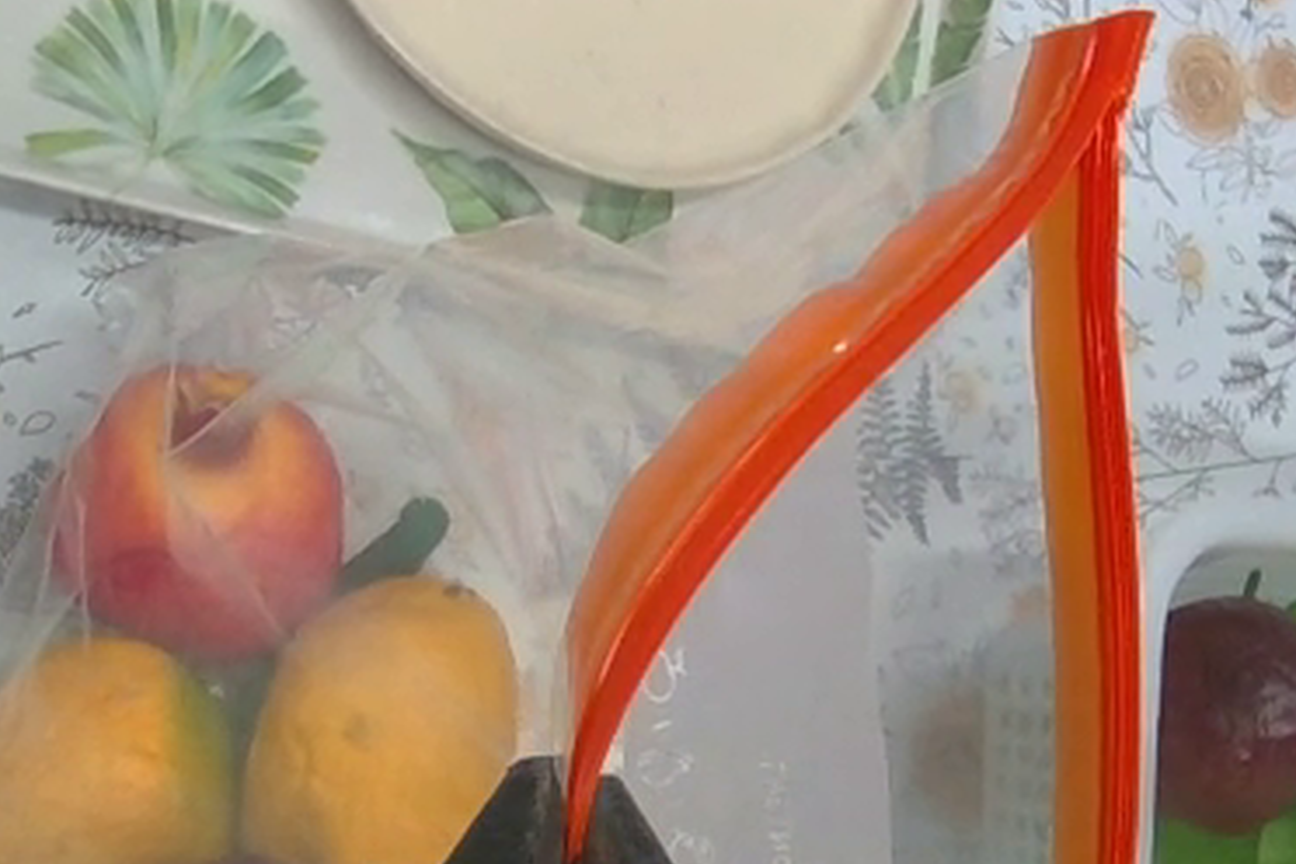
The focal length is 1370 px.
Can you estimate how wide the red apple located at column 196, row 503 actually is, in centimetres? Number only. 6.2
how far between the red apple located at column 196, row 503 and the dark purple fruit located at column 1248, row 691
Measure in centimetres. Number only. 26.1
Which is nearer to the camera, would you say: the red apple located at column 196, row 503 or the dark purple fruit located at column 1248, row 691? red apple
